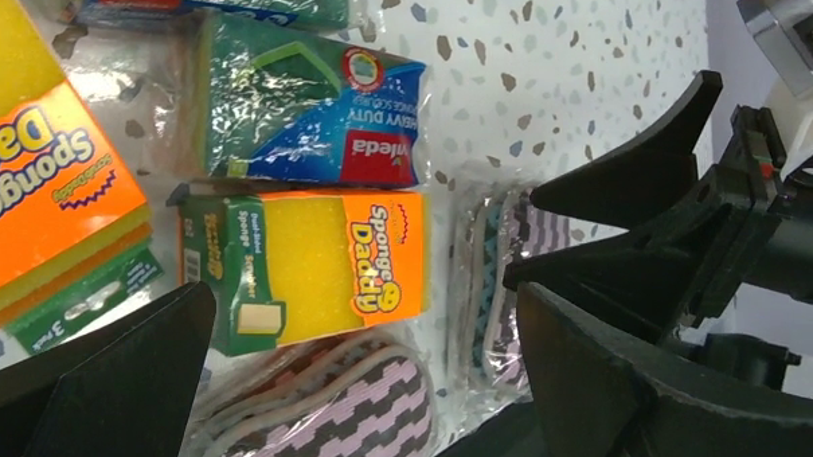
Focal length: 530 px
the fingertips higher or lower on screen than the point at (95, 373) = higher
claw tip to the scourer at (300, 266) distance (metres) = 0.11
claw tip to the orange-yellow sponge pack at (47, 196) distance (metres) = 0.12
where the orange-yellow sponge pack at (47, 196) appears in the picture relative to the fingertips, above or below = above
